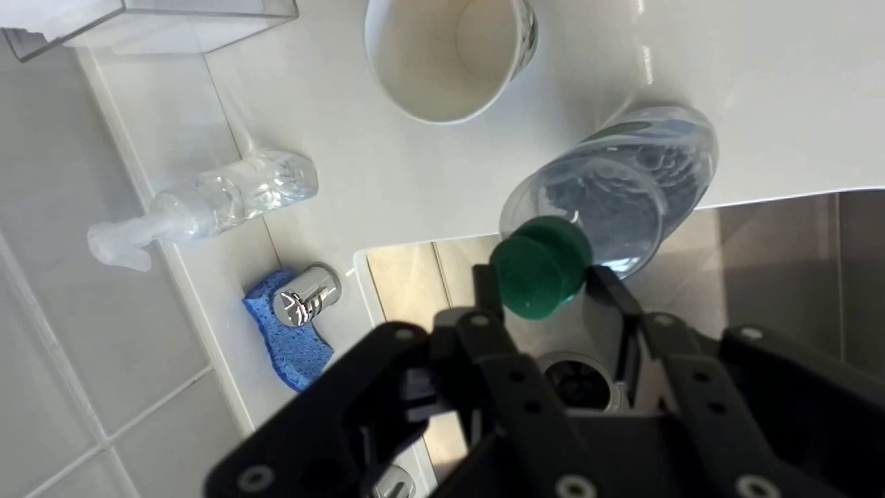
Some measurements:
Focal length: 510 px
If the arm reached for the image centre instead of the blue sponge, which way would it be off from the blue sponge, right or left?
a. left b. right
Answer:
b
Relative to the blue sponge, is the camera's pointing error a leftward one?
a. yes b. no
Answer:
b
